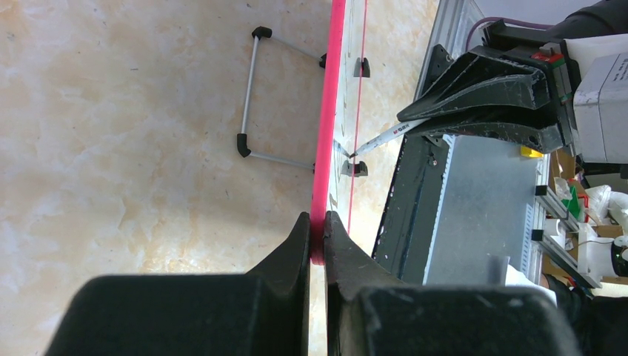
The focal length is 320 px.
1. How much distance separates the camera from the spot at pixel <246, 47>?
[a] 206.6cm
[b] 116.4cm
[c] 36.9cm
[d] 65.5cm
[c] 36.9cm
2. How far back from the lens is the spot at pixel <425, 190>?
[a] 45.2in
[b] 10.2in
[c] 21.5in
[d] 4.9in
[c] 21.5in
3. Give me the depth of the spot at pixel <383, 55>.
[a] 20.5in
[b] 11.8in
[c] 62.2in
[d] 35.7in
[a] 20.5in
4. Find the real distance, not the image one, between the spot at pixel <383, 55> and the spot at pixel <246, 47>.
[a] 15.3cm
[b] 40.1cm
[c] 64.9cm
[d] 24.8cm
[d] 24.8cm
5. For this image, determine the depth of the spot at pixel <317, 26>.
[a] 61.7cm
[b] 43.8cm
[b] 43.8cm
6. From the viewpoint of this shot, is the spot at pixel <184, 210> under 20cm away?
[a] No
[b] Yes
[a] No
